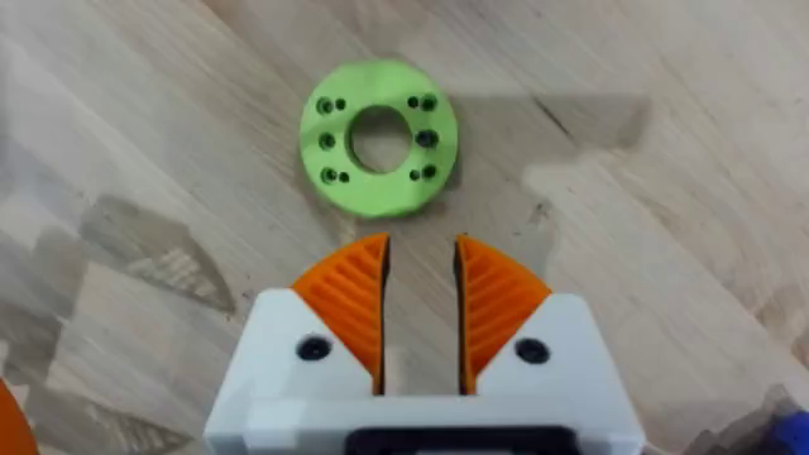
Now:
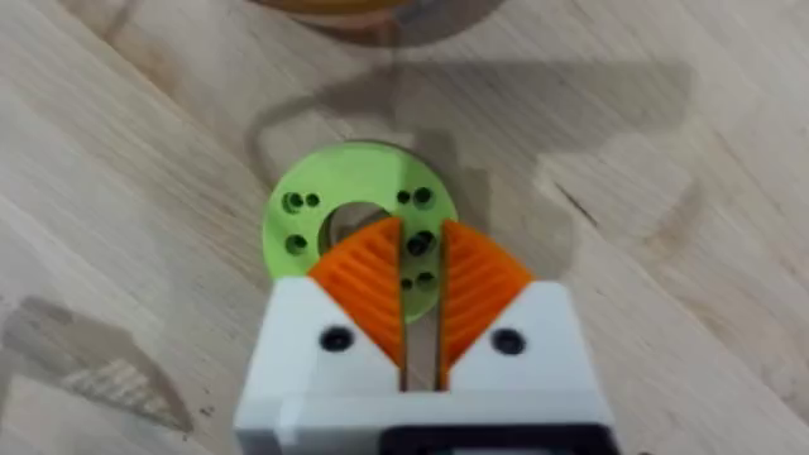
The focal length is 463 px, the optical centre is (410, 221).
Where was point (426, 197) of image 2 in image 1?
[431, 105]
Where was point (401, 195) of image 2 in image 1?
[411, 100]
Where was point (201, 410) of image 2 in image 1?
[243, 293]
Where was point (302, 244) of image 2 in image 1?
[331, 143]
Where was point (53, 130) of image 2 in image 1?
[130, 53]
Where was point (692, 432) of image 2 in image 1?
[649, 312]
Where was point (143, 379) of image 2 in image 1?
[195, 267]
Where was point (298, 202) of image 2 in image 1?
[329, 109]
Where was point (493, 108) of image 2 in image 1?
[485, 36]
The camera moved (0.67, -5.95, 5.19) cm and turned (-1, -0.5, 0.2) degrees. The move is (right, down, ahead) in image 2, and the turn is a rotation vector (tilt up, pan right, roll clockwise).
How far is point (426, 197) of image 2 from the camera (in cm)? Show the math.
In image 1: (431, 105)
Lens distortion: small
Corrected for the turn = (431, 105) rotated by (1, 0.5, -0.2) degrees = (435, 96)
Parallax in y = 96 - 197 = -101 px
Pixels from centre = 96 - 221 = -125 px
Depth = (focal length * move down - pixels from centre * move ahead) / parallax = (463 * (-5.95) - (-125) * 5.19) / (-101) = (-2754.85 - (-648.75)) / (-101) = -2106.1 / (-101) = 20.9 cm
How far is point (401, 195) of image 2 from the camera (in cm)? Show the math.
In image 1: (411, 100)
Lens distortion: small
Corrected for the turn = (411, 100) rotated by (1, 0.5, -0.2) degrees = (415, 91)
Parallax in y = 91 - 195 = -104 px
Pixels from centre = 91 - 221 = -130 px
Depth = (focal length * move down - pixels from centre * move ahead) / parallax = (463 * (-5.95) - (-130) * 5.19) / (-104) = (-2754.85 - (-674.7)) / (-104) = -2080.15 / (-104) = 20.0 cm
